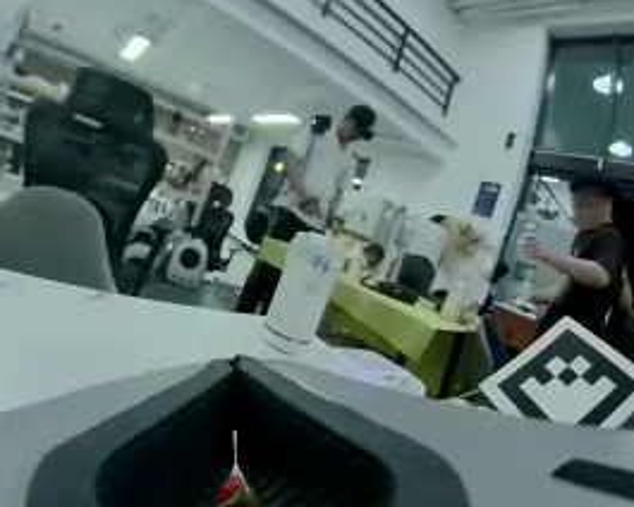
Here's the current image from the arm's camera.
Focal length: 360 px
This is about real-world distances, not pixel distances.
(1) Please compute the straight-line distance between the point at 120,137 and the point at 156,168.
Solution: 0.5 feet
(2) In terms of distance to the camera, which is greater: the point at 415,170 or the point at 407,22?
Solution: the point at 415,170
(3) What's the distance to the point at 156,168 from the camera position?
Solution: 3.3 feet
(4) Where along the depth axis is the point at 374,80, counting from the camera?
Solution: 12.9 feet
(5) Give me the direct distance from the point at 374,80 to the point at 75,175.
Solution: 12.3 feet
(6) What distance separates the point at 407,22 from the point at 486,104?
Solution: 5.4 feet
